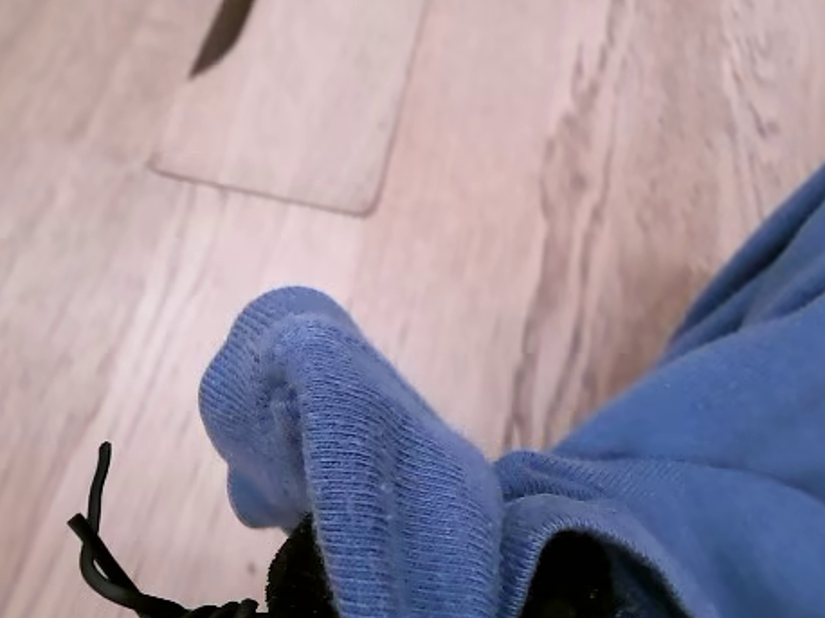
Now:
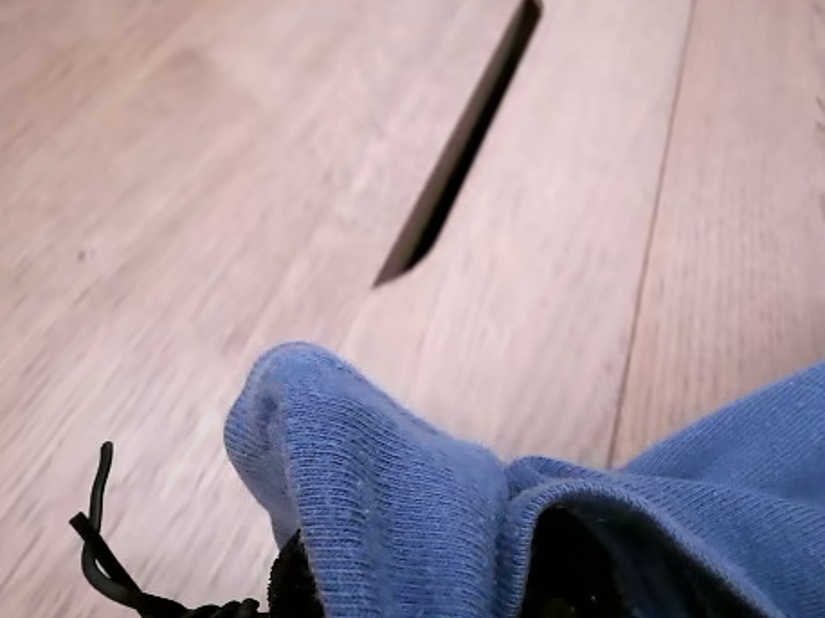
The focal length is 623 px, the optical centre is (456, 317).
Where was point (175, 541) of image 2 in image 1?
[56, 272]
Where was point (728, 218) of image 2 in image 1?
out of view
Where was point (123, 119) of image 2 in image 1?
out of view
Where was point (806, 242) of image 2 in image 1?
[552, 7]
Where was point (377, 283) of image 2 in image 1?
[192, 74]
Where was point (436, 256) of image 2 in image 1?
[241, 46]
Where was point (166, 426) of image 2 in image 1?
[34, 198]
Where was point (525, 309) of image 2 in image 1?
[316, 84]
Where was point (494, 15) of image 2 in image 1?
out of view
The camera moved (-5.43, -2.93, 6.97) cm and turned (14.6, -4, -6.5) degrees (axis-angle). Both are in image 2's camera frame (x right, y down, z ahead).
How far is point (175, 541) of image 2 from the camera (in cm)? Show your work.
Same point in image 1: (56, 272)
Lens distortion: small
Corrected for the turn = (56, 272) rotated by (-14.6, 4, 6.5) degrees = (112, 389)
Disparity in y = 389 − 541 = -152 px
Pixels from centre = 389 − 317 = 72 px
Depth = (focal length × move down − pixels from centre × move ahead) / disparity = (623 × (-2.93) − 72 × 6.97) / (-152) = (-1825.39 − 501.84) / (-152) = -2327.23 / (-152) = 15.3 cm
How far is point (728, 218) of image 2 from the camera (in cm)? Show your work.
Same point in image 1: out of view, so can't triangulate
Estimated depth ≈ 23.6 cm
